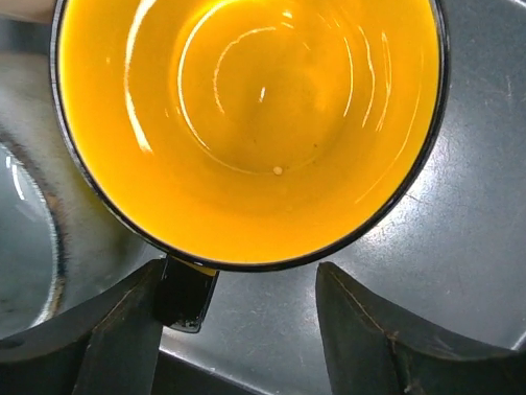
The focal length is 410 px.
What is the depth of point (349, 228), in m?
0.099
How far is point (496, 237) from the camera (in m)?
0.180
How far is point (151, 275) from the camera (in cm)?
12.7
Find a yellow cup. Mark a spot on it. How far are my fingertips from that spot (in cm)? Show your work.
Where the fingertips would meet: at (240, 270), depth ≈ 14.9 cm
Yellow cup: at (250, 109), depth ≈ 14.5 cm
Forward = object depth - fingertip depth = 14.5 - 14.9 = -0.4 cm
Right of the fingertips ≈ 0.4 cm
Down from the fingertips ≈ -5.7 cm
Straight-line distance = sqrt(forward^2 + right^2 + down^2) = sqrt((-0.4)^2 + 0.4^2 + (-5.7)^2) = 5.7 cm
